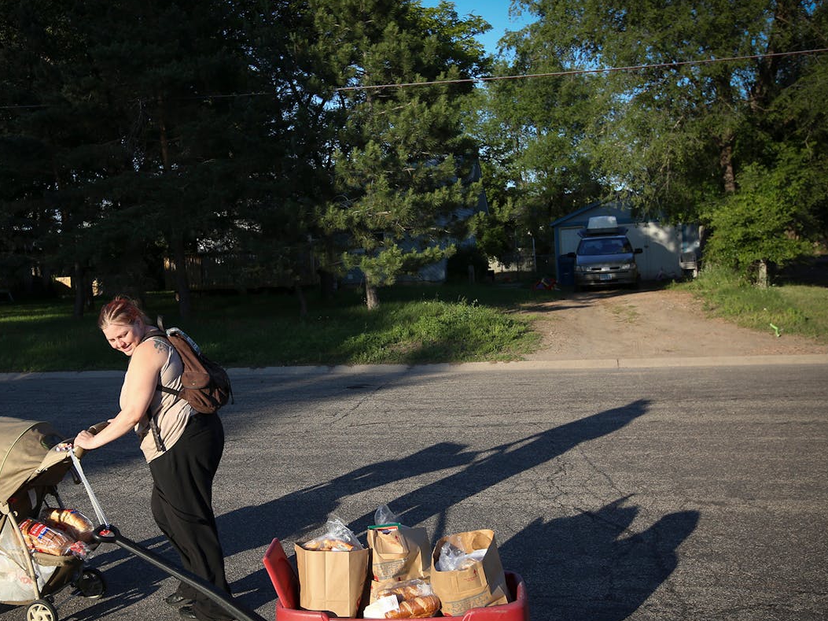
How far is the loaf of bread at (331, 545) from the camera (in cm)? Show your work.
Opposite edges: (301, 545), (353, 545)
Physical span ~ 25.1 cm
Span in the image = 353 - 301 = 52 px
Focal length ~ 810 px
Depth = focal length * physical span / span in the image = 810 * 25.1 / 52 = 391.0 cm
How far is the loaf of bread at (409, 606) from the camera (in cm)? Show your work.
Opposite edges: (386, 612), (440, 605)
Physical span ~ 25.6 cm
Span in the image = sqrt((440 - 386)**2 + (612 - 605)**2) = 54 px
Depth = focal length * physical span / span in the image = 810 * 25.6 / 54 = 384.0 cm
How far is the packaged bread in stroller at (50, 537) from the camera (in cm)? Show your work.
Opposite edges: (20, 529), (87, 555)
Physical span ~ 43.4 cm
Span in the image = sqrt((87 - 20)**2 + (555 - 529)**2) = 72 px
Depth = focal length * physical span / span in the image = 810 * 43.4 / 72 = 488.2 cm
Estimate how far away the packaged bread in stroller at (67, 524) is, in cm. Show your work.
Opposite edges: (43, 510), (92, 541)
Physical span ~ 35.9 cm
Span in the image = sqrt((92 - 43)**2 + (541 - 510)**2) = 58 px
Depth = focal length * physical span / span in the image = 810 * 35.9 / 58 = 501.4 cm
